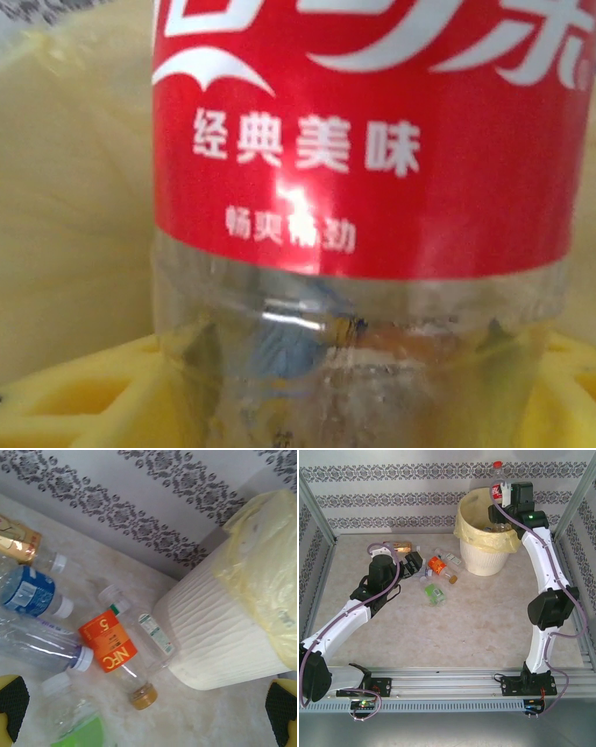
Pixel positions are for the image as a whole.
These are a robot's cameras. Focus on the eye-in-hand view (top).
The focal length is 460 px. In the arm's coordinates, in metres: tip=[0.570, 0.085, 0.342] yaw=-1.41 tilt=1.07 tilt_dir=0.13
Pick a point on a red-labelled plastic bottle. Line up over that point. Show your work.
Red-labelled plastic bottle: at (375, 98)
Where the gripper would land: (353, 346)
Error right in the image ≈ 0.001 m
Error up in the image ≈ 0.016 m
Image right, in the arm's axes = (cos(yaw), sin(yaw)) = (cos(-1.41), sin(-1.41)) = (0.160, -0.987)
Image up, in the arm's axes = (-sin(yaw), cos(yaw)) = (0.987, 0.160)
Move = error right × image right + error up × image up = 0.001 × (0.160, -0.987) + 0.016 × (0.987, 0.160) = (0.016, 0.002) m
Target = tip + move = (0.570, 0.085) + (0.016, 0.002) = (0.586, 0.087) m
Distance to move = √(0.016² + 0.002²) = 0.016 m
Lined up to begin with (within 0.02 m)? 0.016 < 0.02, so yes
